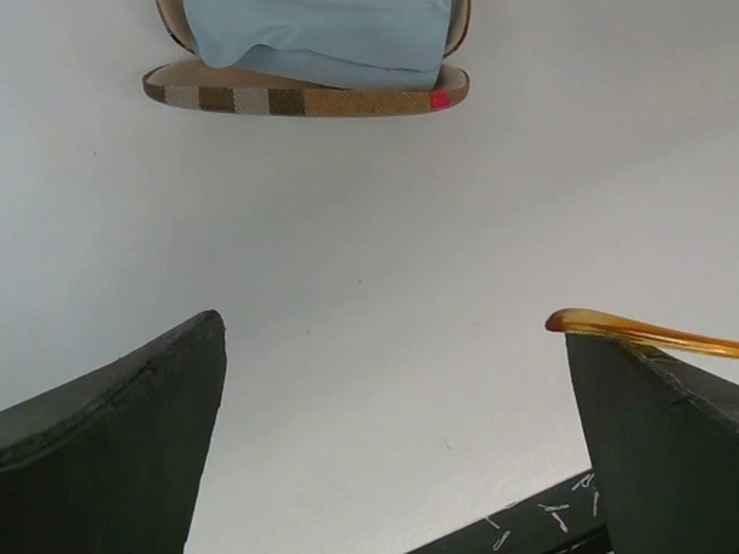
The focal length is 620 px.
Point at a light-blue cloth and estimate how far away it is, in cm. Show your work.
Position in the image: (321, 20)
Endpoints: (183, 4), (445, 36)
Size in pixels = √((445 - 183)² + (36 - 4)²) = 264 px
Real size ≈ 13.3 cm
Depth = focal length × real size / size in pixels = 620 × 13.3 / 264 = 31.2 cm
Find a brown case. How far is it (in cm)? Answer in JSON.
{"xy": [186, 85], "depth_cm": 28.5}
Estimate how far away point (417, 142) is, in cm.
33.4
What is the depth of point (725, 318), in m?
0.320
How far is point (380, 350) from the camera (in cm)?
32.1
